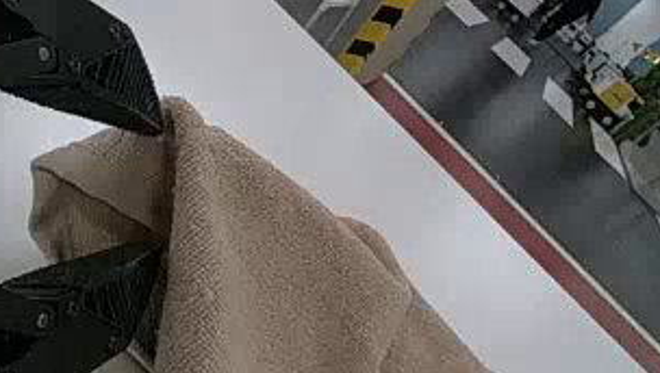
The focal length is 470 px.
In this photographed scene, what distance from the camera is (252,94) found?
0.388 meters

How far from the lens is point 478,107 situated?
12.994 feet

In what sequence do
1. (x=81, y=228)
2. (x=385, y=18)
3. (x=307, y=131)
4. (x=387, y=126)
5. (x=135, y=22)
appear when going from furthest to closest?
(x=385, y=18) > (x=387, y=126) > (x=307, y=131) > (x=135, y=22) > (x=81, y=228)

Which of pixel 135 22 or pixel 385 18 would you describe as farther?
pixel 385 18

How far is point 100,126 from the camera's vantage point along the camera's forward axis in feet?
0.906

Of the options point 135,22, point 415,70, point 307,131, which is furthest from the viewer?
point 415,70

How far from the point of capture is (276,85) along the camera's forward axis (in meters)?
0.423

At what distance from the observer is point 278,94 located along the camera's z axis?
0.414 m

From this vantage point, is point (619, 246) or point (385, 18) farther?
point (619, 246)

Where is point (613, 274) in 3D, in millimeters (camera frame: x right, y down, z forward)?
(1969, 612, 3263)

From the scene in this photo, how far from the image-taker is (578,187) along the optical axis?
422.2 cm

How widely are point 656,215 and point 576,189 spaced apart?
2214 mm

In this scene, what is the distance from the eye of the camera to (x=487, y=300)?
0.402 m

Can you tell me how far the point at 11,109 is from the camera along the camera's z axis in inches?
9.60

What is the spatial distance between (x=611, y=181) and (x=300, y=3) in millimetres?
4586

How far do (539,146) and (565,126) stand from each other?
169.6 cm

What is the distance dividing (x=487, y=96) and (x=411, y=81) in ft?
4.459

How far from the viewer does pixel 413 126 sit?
2782 millimetres

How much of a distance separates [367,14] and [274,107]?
5.853ft

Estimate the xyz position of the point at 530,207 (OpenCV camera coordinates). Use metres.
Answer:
(1.341, 0.138, 3.146)

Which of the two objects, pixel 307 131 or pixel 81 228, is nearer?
pixel 81 228

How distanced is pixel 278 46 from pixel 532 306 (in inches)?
13.92

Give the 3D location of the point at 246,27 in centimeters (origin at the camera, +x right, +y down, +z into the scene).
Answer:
(-8.2, -15.6, 45.8)
